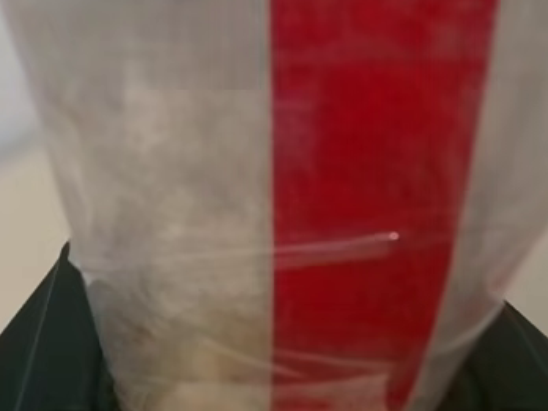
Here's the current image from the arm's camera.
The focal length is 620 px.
Where along the depth axis is the point at x=87, y=408, counting from the camera? Tell me briefly. Answer: About 58 mm from the camera.
Where along the depth axis is the point at x=60, y=322, counting from the camera? Tell me briefly. Answer: About 66 mm from the camera.
Where along the depth axis is the point at x=77, y=307, counting from the camera? Tell me briefly. Answer: About 67 mm from the camera.
Where along the depth axis is the point at x=205, y=325, counting from the camera? Tell me briefly. Answer: About 57 mm from the camera.
Where along the depth axis is the point at x=383, y=405, counting from the camera? Tell me briefly. Answer: About 66 mm from the camera.
Where along the depth axis is the point at x=512, y=314, counting from the camera? Tell me briefly. Answer: About 77 mm from the camera.
